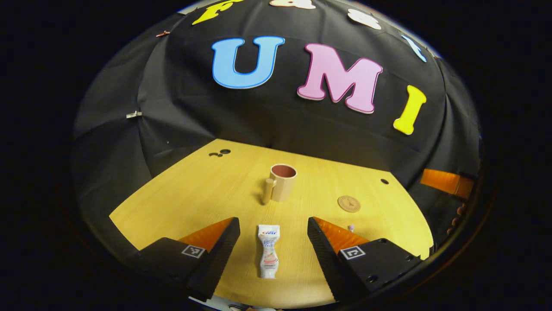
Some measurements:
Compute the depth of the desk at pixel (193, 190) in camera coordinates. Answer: 360 millimetres.
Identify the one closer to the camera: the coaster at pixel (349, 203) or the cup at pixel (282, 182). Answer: The cup.
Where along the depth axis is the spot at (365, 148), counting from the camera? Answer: 594 millimetres.
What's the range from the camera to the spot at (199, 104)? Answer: 583 millimetres.
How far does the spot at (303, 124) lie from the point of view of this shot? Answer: 589 millimetres.
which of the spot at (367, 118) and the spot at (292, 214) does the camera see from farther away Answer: The spot at (367, 118).
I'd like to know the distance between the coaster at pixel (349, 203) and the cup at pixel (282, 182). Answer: 266 millimetres.
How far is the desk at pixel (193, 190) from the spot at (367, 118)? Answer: 753 millimetres.
